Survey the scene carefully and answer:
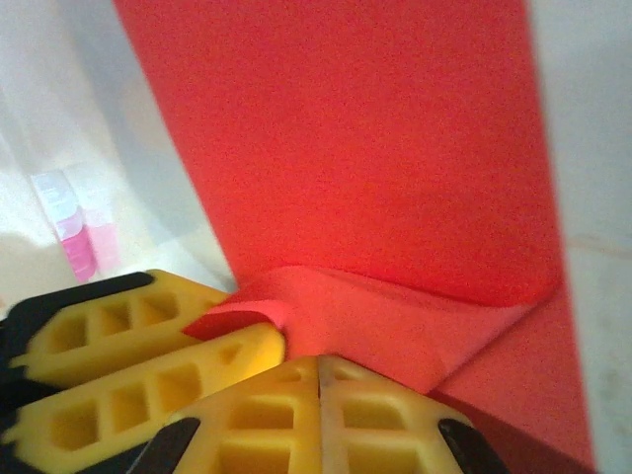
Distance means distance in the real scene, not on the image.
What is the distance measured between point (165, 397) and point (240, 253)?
0.042m

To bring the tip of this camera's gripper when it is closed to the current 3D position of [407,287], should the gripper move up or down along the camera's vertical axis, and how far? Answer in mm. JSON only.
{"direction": "up", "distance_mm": 25}

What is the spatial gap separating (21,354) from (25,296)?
2.022 ft

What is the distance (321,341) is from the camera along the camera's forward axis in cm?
9.1

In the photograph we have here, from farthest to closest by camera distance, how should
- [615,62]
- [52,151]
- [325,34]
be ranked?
[52,151] > [325,34] > [615,62]

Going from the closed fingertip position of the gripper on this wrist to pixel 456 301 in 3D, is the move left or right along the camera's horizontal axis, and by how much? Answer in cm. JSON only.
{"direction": "right", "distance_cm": 2.1}

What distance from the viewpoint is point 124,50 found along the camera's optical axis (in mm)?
122

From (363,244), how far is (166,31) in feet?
0.237

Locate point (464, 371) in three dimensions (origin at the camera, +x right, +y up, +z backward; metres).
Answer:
(0.025, -0.022, -0.064)

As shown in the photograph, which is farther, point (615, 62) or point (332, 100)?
point (332, 100)

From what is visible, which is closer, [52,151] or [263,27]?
[263,27]

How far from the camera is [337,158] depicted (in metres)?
0.065

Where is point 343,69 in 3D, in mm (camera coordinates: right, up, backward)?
(4, 25, -58)

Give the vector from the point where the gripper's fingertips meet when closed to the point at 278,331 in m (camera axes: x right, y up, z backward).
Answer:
(-0.011, 0.008, -0.013)

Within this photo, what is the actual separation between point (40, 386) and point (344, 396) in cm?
8.1

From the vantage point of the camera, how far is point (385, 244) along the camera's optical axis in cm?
6.6

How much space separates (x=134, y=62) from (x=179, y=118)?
0.031m

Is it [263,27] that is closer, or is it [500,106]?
[500,106]

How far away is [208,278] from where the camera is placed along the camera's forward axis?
152mm

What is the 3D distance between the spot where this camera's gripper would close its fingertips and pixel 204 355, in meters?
0.031

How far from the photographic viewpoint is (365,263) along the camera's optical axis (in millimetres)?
72

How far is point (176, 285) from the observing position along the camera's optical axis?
0.118 m

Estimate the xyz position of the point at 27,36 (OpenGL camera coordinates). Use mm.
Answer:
(-169, 119, -227)

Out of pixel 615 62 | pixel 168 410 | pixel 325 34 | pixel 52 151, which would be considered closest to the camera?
pixel 615 62

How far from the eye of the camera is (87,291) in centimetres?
11.5

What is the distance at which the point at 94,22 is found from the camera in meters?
0.133

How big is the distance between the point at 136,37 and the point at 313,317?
9.0cm
